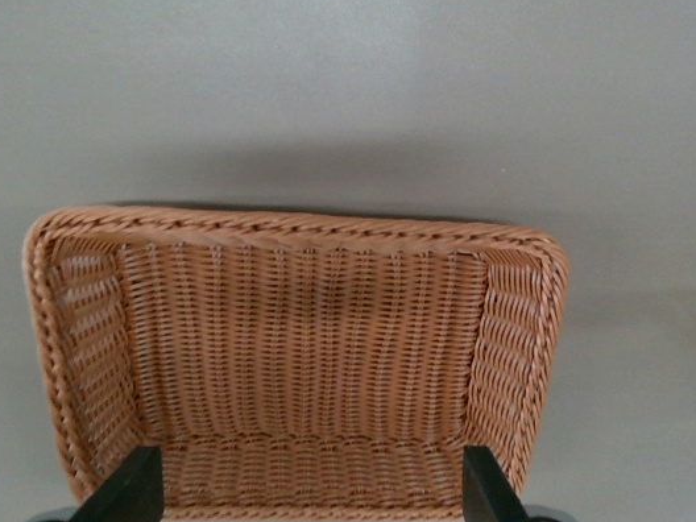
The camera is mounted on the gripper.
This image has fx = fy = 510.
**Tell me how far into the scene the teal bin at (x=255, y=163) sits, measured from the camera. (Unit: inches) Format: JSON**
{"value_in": null}

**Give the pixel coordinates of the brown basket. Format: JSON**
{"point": [520, 338]}

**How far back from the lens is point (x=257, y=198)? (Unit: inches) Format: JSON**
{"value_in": 14.3}

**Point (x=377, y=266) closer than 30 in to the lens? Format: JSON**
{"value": true}

